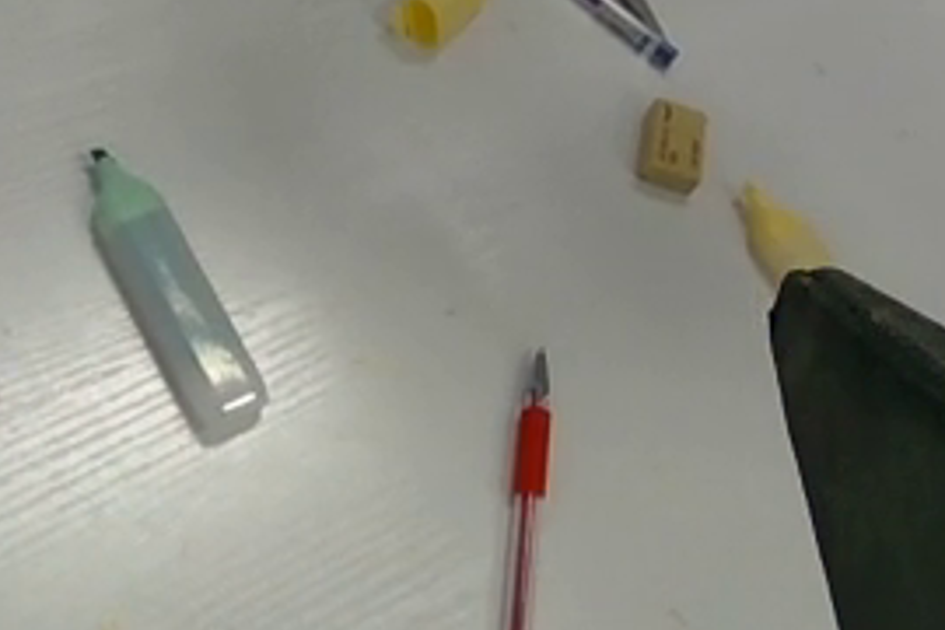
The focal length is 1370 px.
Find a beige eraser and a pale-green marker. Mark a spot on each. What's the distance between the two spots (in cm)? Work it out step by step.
Beige eraser: at (670, 159), depth ~ 52.5 cm
Pale-green marker: at (194, 344), depth ~ 43.1 cm
Gap in the image plane ~ 17.6 cm
Depth gap = 52.5 - 43.1 = 9.4 cm
Straight-line distance = sqrt(gap in the image plane**2 + depth gap**2) = sqrt(17.6**2 + 9.4**2) = 20.0 cm
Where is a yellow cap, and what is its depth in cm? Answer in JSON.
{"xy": [435, 12], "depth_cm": 51.6}
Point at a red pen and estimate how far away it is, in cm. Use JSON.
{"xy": [530, 460], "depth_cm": 44.6}
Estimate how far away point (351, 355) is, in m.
0.45
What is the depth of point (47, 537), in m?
0.40
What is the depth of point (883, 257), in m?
0.54
